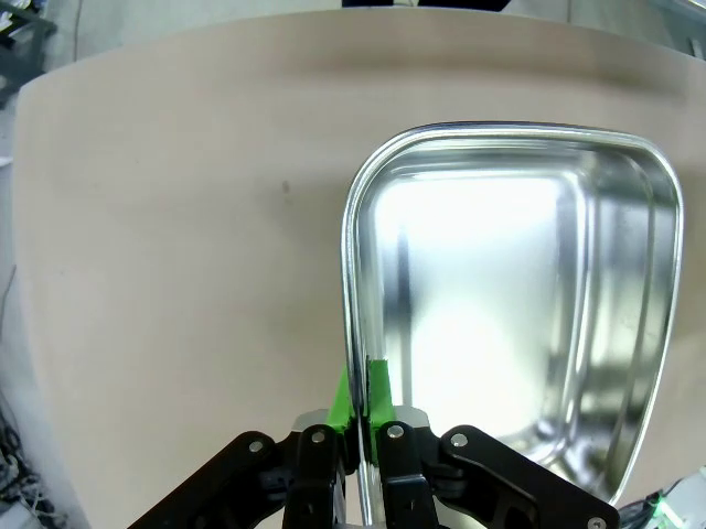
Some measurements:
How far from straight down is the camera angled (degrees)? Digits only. 5
